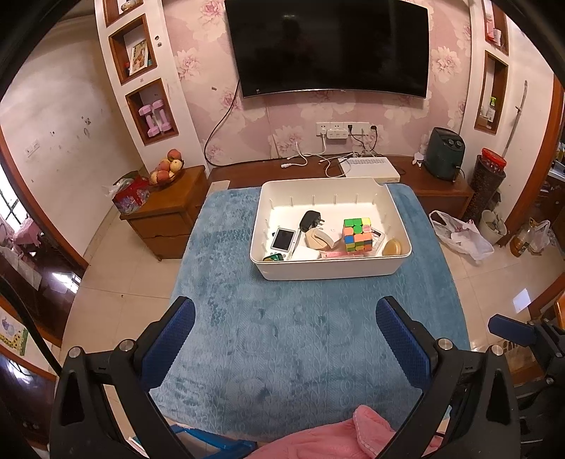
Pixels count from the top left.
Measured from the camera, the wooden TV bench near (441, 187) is one hundred two centimetres away.
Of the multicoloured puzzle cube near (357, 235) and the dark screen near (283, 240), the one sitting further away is the dark screen.
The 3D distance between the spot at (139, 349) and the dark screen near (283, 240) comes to forty-two centimetres.
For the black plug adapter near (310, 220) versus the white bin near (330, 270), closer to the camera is the white bin.
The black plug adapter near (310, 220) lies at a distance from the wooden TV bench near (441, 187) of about one hundred four centimetres.
